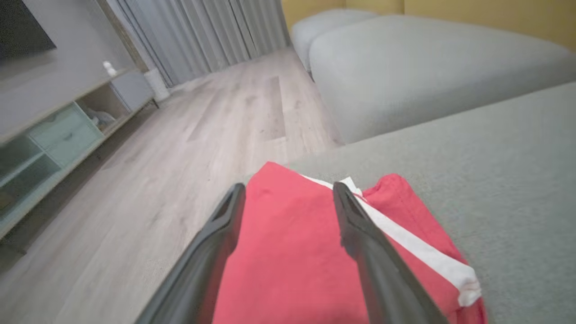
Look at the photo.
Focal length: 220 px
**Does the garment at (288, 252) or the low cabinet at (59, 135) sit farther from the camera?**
low cabinet

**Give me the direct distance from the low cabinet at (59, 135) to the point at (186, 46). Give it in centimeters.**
232.1

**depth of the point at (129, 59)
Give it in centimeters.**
264.7

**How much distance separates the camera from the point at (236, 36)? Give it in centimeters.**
310.4

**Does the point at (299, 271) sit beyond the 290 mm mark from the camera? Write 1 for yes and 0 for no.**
0

